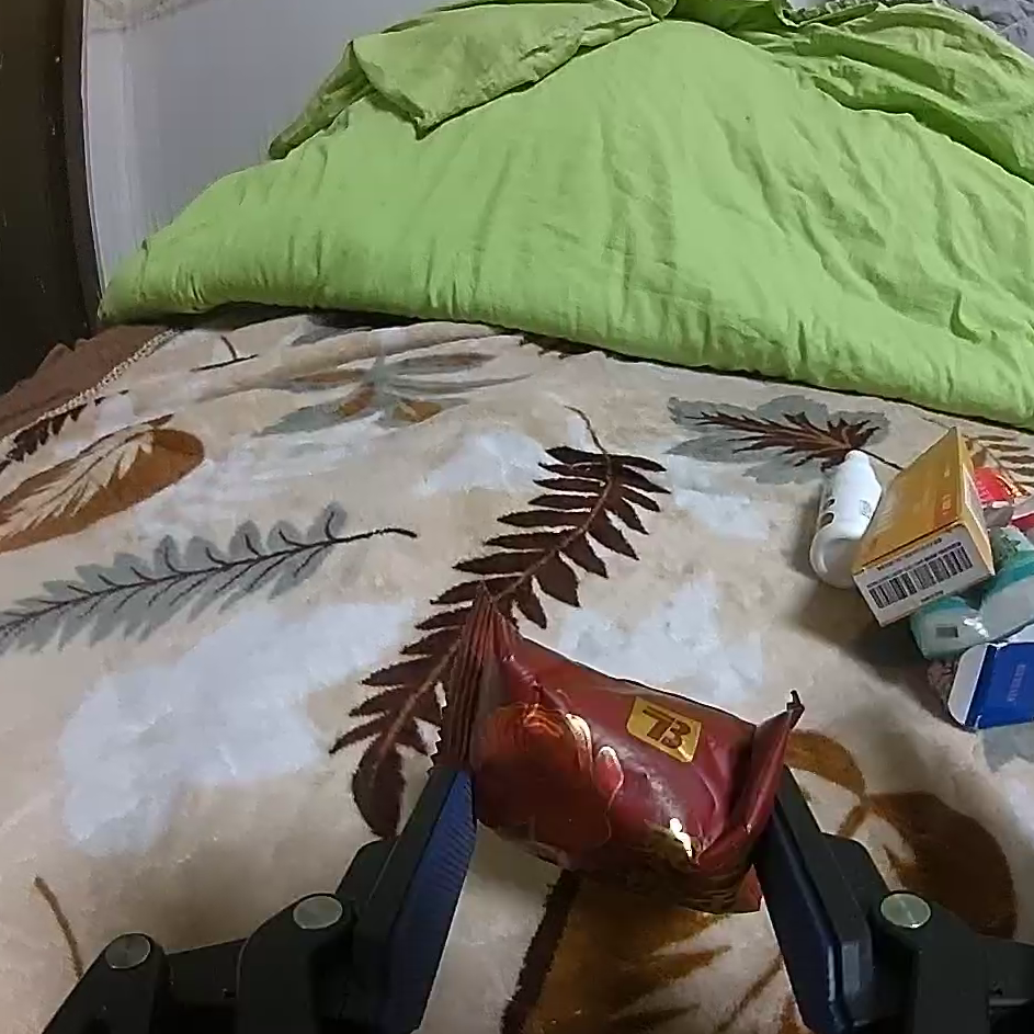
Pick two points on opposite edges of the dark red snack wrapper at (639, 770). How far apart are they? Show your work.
Actual span ≈ 5.8 cm
Opposite edges: (447, 710), (770, 811)
Span in pixels = √((770 - 447)² + (811 - 710)²) = 338 px
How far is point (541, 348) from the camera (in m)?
0.464
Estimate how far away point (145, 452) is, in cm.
30.0
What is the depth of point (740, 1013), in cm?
13.2
